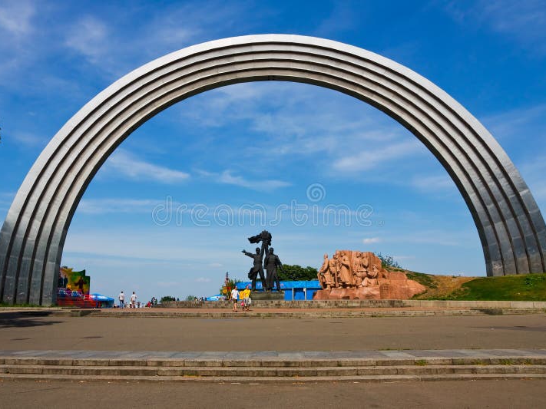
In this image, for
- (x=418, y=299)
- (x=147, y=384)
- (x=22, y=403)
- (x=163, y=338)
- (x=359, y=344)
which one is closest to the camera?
(x=22, y=403)

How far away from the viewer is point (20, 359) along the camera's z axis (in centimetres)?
700

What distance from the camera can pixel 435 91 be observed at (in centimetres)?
3253

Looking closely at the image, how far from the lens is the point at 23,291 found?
29405 millimetres

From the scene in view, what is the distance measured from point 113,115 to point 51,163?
5.26 metres

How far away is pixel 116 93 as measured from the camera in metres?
32.0

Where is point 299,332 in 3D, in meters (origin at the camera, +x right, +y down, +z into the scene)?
(0.68, 3.25, 11.66)

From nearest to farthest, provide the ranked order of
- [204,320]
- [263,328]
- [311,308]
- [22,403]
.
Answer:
1. [22,403]
2. [263,328]
3. [204,320]
4. [311,308]

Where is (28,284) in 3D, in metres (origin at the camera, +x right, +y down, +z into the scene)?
(-15.90, 5.18, 29.66)

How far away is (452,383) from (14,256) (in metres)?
30.2

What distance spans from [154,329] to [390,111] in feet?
83.6

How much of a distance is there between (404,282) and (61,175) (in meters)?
24.0

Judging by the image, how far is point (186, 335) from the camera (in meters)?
11.2

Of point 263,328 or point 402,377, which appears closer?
point 402,377

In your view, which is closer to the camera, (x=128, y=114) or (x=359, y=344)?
(x=359, y=344)

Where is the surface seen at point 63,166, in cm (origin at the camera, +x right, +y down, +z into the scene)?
(-1442, -259, 3147)

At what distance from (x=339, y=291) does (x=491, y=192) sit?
12.9 meters

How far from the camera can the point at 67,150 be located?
31.4m

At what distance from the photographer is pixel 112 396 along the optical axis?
5452 mm

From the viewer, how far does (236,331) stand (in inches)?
485

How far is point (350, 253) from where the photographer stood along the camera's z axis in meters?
30.4

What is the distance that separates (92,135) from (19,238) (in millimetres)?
8304
